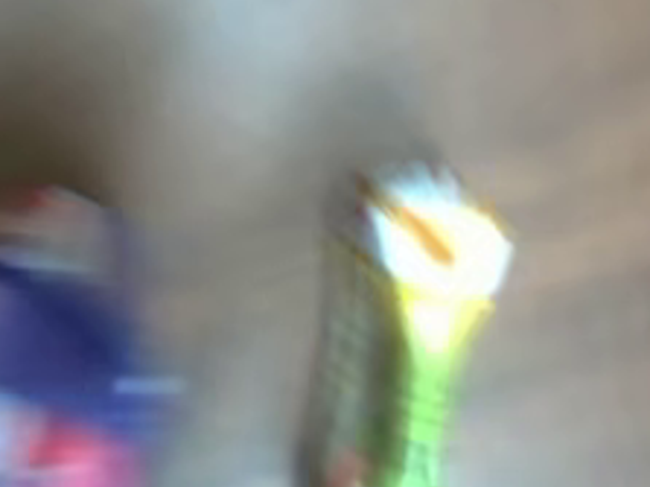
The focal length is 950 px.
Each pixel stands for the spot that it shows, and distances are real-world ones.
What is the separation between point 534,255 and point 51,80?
0.580ft

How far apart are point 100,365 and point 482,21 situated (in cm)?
18.3

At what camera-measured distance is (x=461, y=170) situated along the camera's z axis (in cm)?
33.1

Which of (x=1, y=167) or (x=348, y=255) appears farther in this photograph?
(x=348, y=255)

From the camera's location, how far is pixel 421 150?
32.6 centimetres

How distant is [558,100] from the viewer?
1.086 feet

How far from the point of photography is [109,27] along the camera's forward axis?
298 mm

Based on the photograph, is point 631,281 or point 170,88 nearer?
point 170,88

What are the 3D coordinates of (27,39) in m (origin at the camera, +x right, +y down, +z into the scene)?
(-0.096, -0.066, 0.294)

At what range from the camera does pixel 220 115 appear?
1.021ft

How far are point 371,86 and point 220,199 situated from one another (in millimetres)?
63

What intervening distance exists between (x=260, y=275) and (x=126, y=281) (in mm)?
46

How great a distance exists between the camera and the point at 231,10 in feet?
1.00

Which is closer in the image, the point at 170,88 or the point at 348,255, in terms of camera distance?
the point at 170,88

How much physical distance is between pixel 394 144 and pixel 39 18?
125mm

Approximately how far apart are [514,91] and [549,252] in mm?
58

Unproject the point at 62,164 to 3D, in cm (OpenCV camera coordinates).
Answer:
(-8.7, -2.6, 30.5)

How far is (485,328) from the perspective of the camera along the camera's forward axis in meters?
0.35

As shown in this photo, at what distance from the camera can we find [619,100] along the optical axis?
1.099 ft

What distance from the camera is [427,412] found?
10.98 inches

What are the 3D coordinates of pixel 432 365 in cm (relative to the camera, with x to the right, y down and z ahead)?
(2.9, 3.4, 27.6)
